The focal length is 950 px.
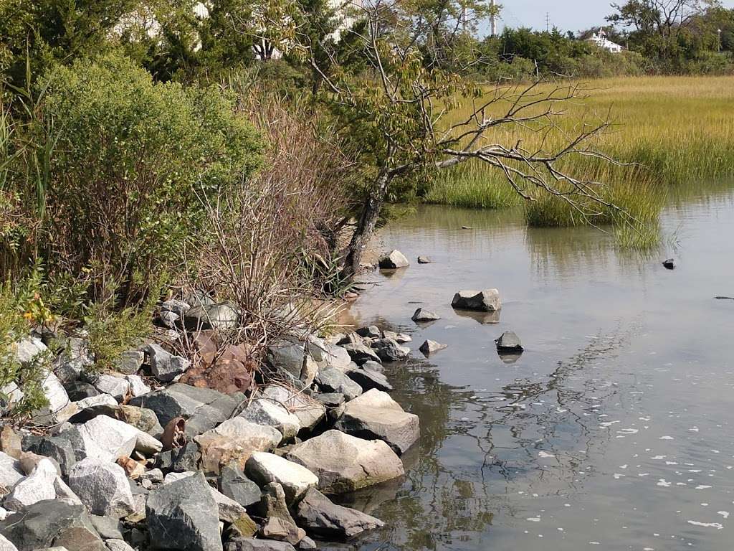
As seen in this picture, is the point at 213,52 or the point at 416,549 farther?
the point at 213,52

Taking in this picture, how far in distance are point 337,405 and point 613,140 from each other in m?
13.8

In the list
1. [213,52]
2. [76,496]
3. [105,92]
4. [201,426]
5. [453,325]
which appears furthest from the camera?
[213,52]

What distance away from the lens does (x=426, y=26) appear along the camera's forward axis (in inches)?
517

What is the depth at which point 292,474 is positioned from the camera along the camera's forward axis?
15.9ft

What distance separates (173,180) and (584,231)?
26.6ft

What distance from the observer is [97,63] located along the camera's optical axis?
802 cm

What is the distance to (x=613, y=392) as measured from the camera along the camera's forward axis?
6.50m

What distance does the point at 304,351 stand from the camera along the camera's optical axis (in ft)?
21.6

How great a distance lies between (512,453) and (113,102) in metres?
3.34

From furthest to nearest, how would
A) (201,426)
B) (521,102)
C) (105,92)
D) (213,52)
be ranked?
(521,102)
(213,52)
(105,92)
(201,426)

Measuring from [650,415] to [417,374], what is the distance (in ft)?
5.90

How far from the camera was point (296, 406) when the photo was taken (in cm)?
602

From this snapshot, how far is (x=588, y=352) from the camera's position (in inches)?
293

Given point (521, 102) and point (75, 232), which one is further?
point (521, 102)

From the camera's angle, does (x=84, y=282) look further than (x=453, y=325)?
No

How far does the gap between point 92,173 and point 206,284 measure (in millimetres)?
1361

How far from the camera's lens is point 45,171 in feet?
20.5

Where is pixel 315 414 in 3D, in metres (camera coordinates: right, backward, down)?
(-0.32, -5.95, 0.87)

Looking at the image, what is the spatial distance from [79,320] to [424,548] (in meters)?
2.92

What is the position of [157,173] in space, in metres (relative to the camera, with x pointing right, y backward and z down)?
(-1.41, -6.41, -0.68)

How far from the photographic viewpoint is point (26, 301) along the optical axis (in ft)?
17.2

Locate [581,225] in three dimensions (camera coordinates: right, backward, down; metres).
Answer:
(3.09, -13.72, -0.72)
